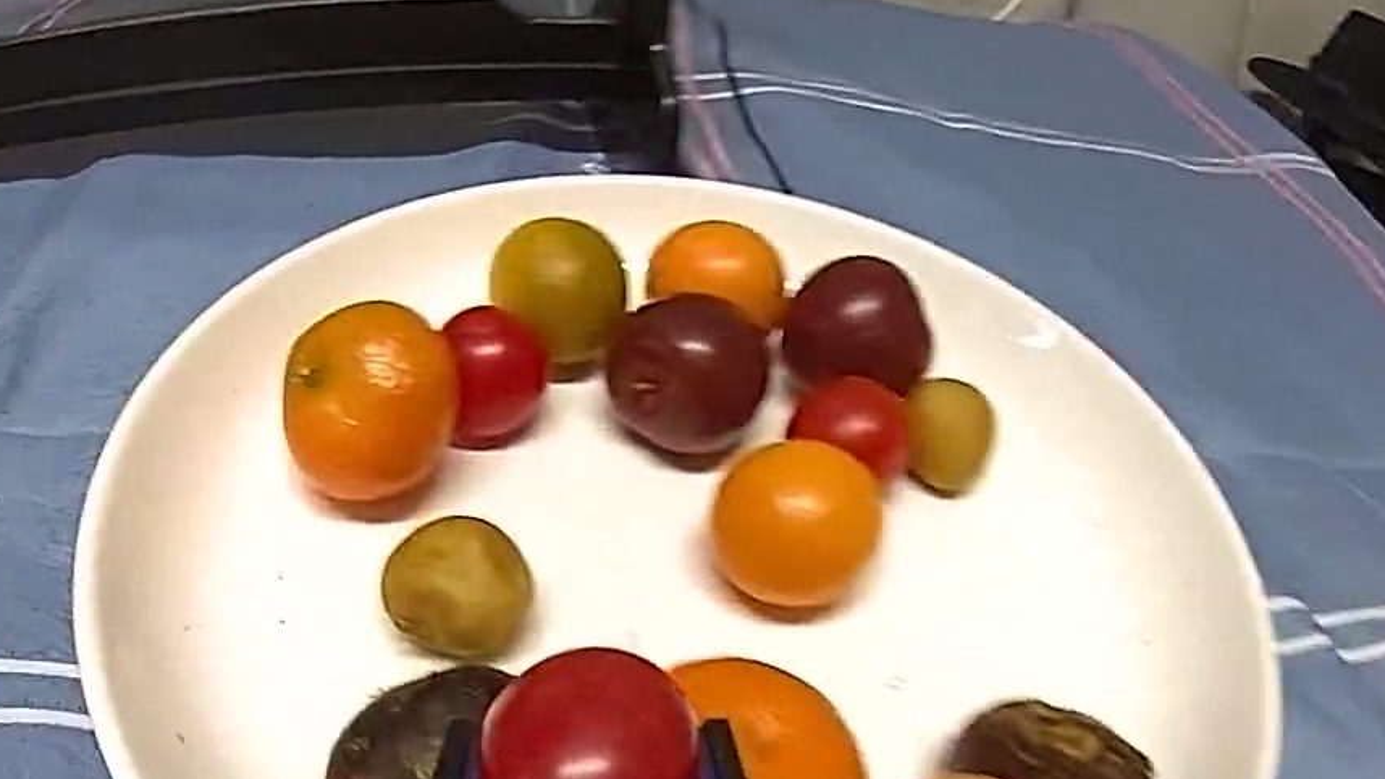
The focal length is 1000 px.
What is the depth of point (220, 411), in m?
0.218
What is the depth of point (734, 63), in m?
0.440
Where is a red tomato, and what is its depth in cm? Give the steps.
Location: (587, 774)
Edges: (482, 775), (695, 775)
Size in pixels = 695 − 482 = 213 px
Physical size ≈ 2.4 cm
Distance from the camera = focal length × physical size ÷ size in pixels = 1000 × 2.4 ÷ 213 = 11.3 cm
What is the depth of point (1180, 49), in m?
1.008
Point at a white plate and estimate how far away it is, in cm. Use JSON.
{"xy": [1117, 577], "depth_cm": 22.0}
